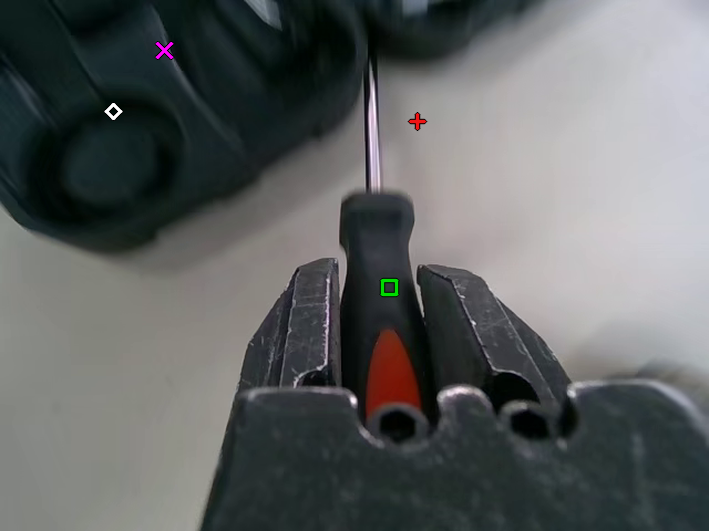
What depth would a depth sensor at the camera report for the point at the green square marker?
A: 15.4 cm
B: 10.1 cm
B
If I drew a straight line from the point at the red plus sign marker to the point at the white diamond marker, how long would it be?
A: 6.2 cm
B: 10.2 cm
B
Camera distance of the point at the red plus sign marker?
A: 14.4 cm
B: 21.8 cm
A
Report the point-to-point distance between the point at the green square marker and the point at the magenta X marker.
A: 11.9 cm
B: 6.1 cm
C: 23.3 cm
A
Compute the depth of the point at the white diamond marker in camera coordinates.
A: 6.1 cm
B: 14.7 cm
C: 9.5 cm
B
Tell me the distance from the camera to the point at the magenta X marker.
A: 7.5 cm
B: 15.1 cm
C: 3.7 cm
B
